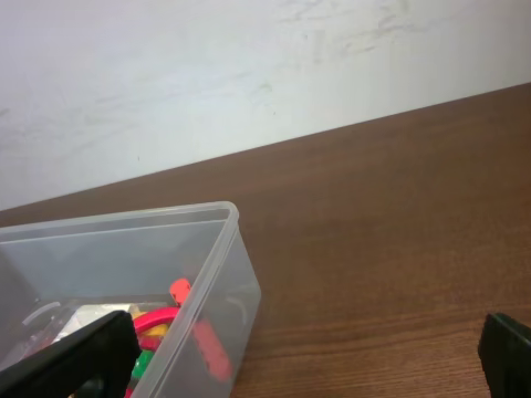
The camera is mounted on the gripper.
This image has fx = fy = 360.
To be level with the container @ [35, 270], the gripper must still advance 0.25 metres.
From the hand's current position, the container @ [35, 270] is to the left.
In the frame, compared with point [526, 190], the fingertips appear lower.
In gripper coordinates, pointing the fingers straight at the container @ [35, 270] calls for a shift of 0.30 metres to the left and 0.16 metres down.
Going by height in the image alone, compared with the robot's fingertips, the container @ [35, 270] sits higher.
